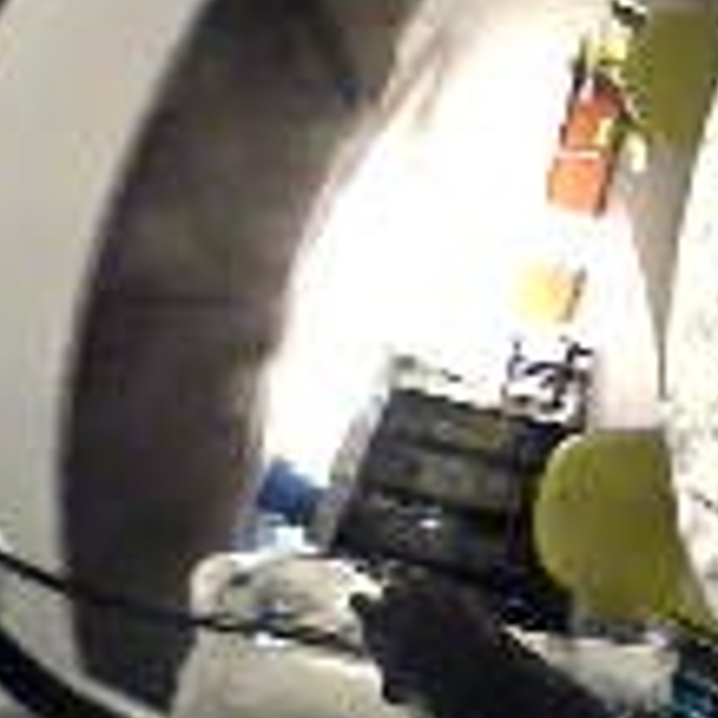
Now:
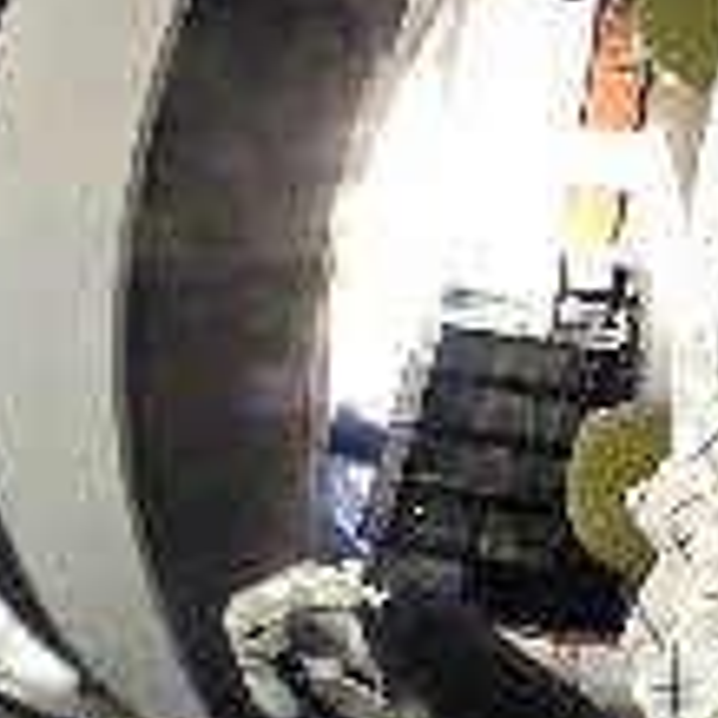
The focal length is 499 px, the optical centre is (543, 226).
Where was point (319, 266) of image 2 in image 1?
[276, 308]
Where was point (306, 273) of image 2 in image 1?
[267, 306]
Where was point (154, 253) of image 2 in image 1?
[125, 253]
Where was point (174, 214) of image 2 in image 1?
[148, 226]
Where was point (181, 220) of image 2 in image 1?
[153, 233]
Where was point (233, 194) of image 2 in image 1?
[209, 212]
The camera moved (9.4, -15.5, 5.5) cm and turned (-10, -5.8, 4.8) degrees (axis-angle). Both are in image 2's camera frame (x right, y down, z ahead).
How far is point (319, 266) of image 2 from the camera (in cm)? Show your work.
Same point in image 1: (276, 308)
Lens distortion: too large to triangulate
Depth ≈ 283.1 cm
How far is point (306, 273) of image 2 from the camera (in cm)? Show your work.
Same point in image 1: (267, 306)
Lens distortion: too large to triangulate
Depth ≈ 271.4 cm
